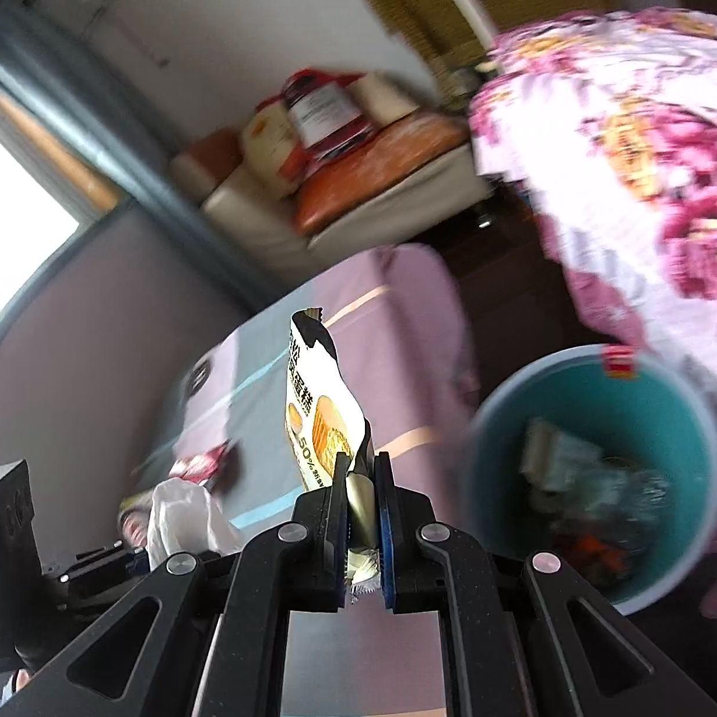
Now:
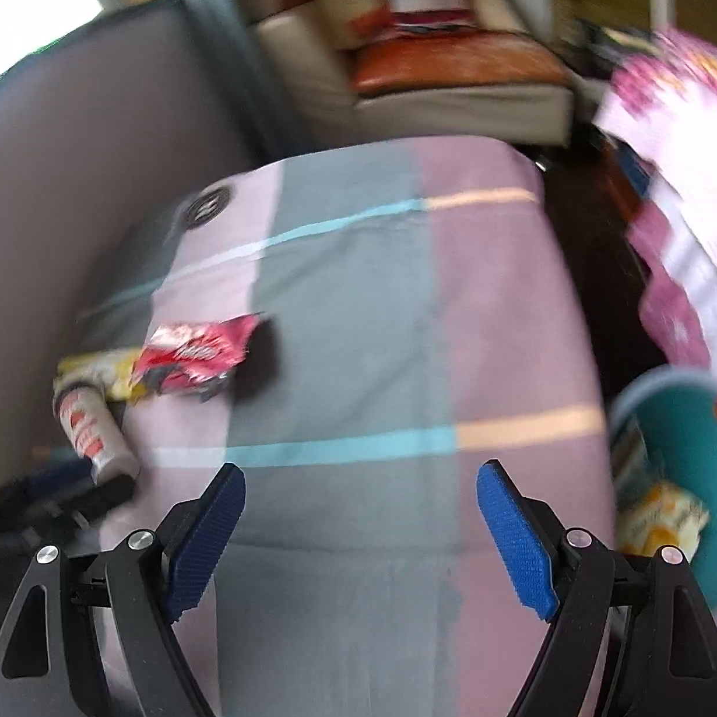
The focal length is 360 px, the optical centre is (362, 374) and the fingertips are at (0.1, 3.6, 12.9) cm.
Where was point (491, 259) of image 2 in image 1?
[350, 355]
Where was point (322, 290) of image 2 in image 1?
[260, 416]
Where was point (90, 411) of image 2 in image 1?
[142, 522]
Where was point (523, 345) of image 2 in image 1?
[365, 408]
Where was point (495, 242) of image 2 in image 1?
[353, 342]
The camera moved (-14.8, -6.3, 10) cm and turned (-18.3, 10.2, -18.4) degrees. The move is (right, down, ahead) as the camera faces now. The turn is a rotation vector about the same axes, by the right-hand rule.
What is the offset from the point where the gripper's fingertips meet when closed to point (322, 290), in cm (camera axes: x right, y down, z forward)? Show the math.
In image 1: (260, 416)
Lens distortion: small
Corrected for the turn = (260, 416) rotated by (18.3, -10.2, 18.4) degrees = (193, 251)
Disparity in x = 193 - 322 = -129 px
Pixels from centre = 193 - 362 = -169 px
Depth = (focal length * move right - pixels from centre * move ahead) / disparity = (360 * (-14.8) - (-169) * 10) / (-129) = (-5328 - (-1690)) / (-129) = -3638 / (-129) = 28.2 cm
Right of the camera ~ -3.2 cm
Down from the camera ~ -6.8 cm
From the fingertips = (right, down, depth) - fingertips = (-3.2, -6.8, 28.2) - (0.1, 3.6, 12.9) = (-3.3, -10.4, 15.3) cm
Between the fingers? no
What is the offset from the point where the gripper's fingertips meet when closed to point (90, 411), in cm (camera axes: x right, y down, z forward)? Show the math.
In image 1: (142, 522)
Lens distortion: too large to triangulate
Estimated depth ~ 24.0 cm
Right of the camera ~ -23.0 cm
Down from the camera ~ 3.1 cm
From the fingertips = (right, down, depth) - fingertips = (-23.0, 3.1, 24.0) - (0.1, 3.6, 12.9) = (-23.1, -0.5, 11.1) cm
Between the fingers? no
